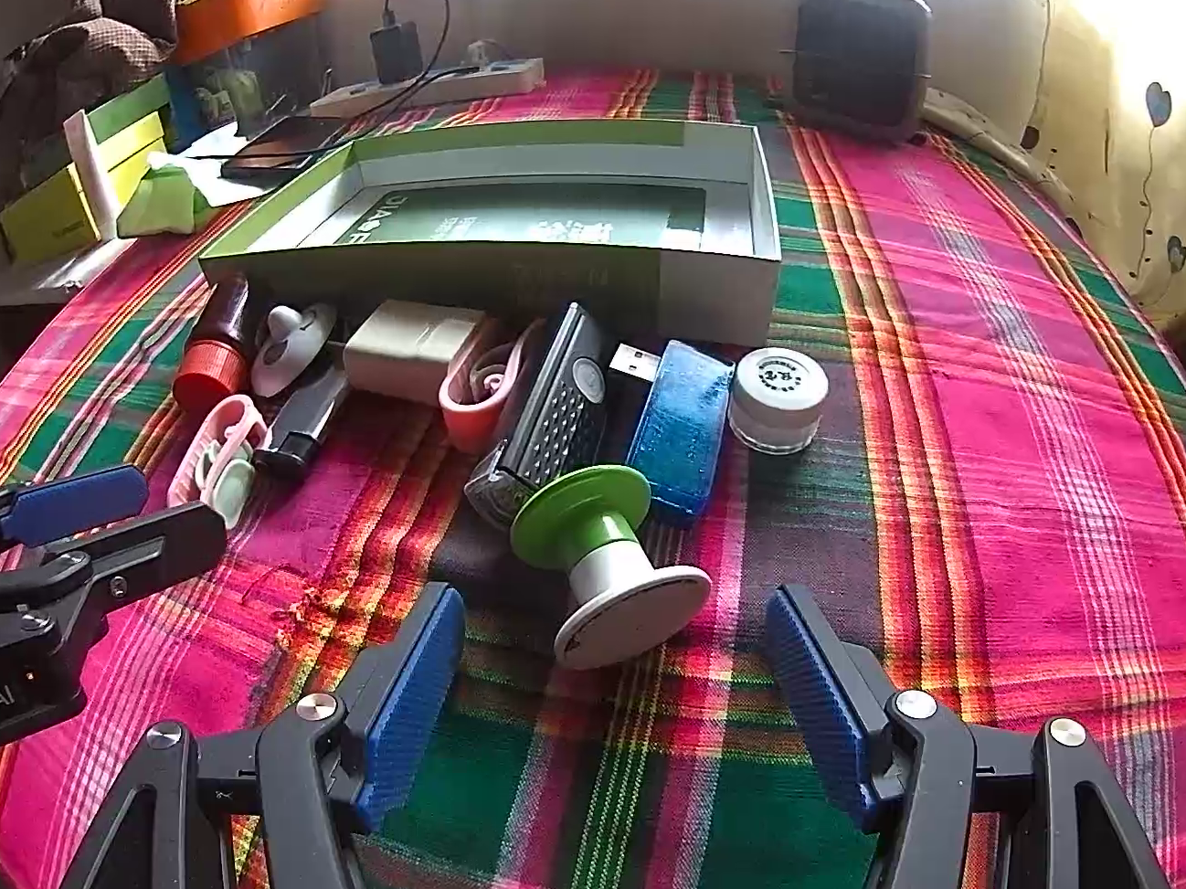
- Viewing this photo on a small screen that starts at the top and scrolls down, which of the USB plug or the spool comes into view last?
[1] the USB plug
[2] the spool
- 2
- If a scanner read this picture from top to bottom, which of the USB plug or the spool would get scanned first?
[1] the spool
[2] the USB plug
- 2
